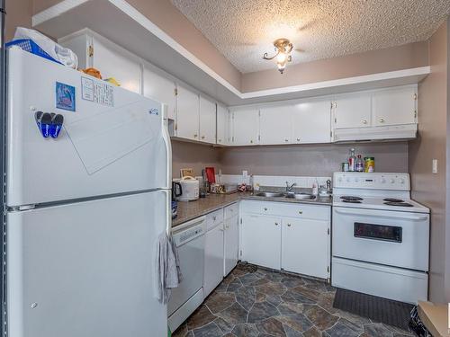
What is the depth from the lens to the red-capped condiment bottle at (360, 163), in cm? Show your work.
Edges: (359, 154), (360, 171)
Physical size across the view ≈ 22.2 cm
Apparent size = √((360 - 359)² + (171 - 154)²) = 17 px
Focal length ≈ 220 px
Distance = focal length × physical size / apparent size = 220 × 22.2 / 17 = 287.3 cm
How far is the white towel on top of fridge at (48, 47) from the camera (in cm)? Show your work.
Edges: (15, 30), (78, 62)
Physical size across the view ≈ 29.7 cm
Apparent size = √((78 - 15)² + (62 - 30)²) = 71 px
Distance = focal length × physical size / apparent size = 220 × 29.7 / 71 = 92.0 cm
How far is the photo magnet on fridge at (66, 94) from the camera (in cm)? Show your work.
Edges: (65, 83), (65, 110)
Physical size across the view ≈ 9.6 cm
Apparent size = 110 - 83 = 27 px
Distance = focal length × physical size / apparent size = 220 × 9.6 / 27 = 78.2 cm
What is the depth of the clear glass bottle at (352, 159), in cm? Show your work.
Edges: (352, 148), (352, 171)
Physical size across the view ≈ 30.0 cm
Apparent size = 171 - 148 = 23 px
Distance = focal length × physical size / apparent size = 220 × 30.0 / 23 = 287.0 cm
